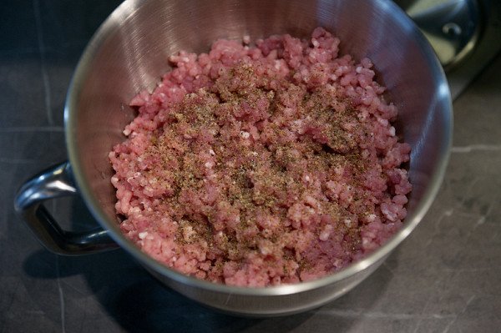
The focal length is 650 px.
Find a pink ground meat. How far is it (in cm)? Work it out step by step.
Pixel: (262, 163)
Endpoints: (114, 185), (407, 145)
Apparent size = √((407 − 114)² + (185 − 145)²) = 296 px
True size ≈ 18.7 cm
Depth = focal length × true size / apparent size = 650 × 18.7 / 296 = 41.1 cm
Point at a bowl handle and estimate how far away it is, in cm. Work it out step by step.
Pixel: (48, 223)
Endpoints: (29, 179), (88, 253)
Apparent size = √((88 − 29)² + (253 − 179)²) = 95 px
True size ≈ 5.3 cm
Depth = focal length × true size / apparent size = 650 × 5.3 / 95 = 36.3 cm
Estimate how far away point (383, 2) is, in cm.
40.8
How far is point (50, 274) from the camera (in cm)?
45.7
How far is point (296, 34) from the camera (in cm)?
46.5
